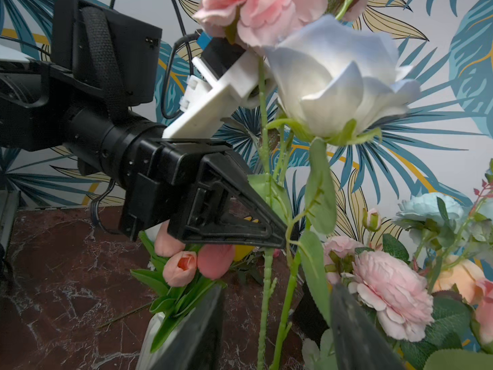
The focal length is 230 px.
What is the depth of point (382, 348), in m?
0.062
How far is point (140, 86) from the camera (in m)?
0.184
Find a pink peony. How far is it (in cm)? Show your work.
Location: (390, 287)
Edge pixels: (375, 309), (417, 273)
Apparent span = sqrt((417 - 375)**2 + (309 - 273)**2) = 55 px
Physical span ~ 4.8 cm
Depth = focal length * physical span / apparent span = 230 * 4.8 / 55 = 20.1 cm
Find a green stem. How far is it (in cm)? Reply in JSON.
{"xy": [269, 249], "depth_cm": 17.1}
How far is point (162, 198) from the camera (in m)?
0.150
